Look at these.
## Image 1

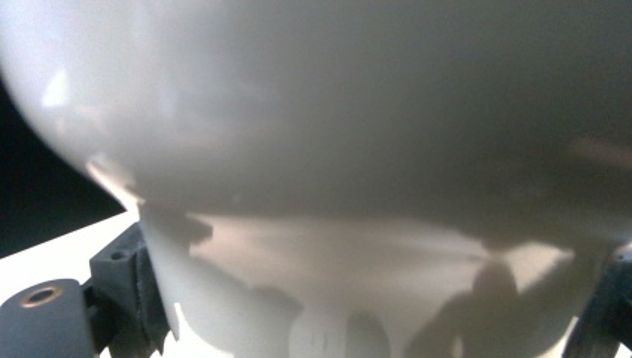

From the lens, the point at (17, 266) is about 31.1cm away.
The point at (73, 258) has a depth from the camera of 32.1cm.
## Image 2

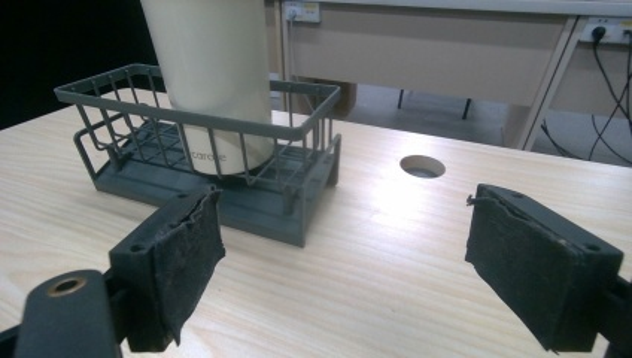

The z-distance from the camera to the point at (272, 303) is 22.2cm.
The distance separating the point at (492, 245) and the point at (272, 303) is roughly 17.1cm.
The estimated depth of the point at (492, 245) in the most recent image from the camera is 8.6cm.
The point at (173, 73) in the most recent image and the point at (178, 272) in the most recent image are 19.2cm apart.
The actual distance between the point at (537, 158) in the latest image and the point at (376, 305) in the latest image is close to 29.5cm.
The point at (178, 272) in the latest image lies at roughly 7.4cm from the camera.
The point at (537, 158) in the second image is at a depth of 38.2cm.
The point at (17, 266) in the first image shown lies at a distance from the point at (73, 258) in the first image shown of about 4.8cm.
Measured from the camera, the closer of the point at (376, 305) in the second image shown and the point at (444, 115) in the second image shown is the point at (376, 305) in the second image shown.
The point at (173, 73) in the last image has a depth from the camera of 22.6cm.
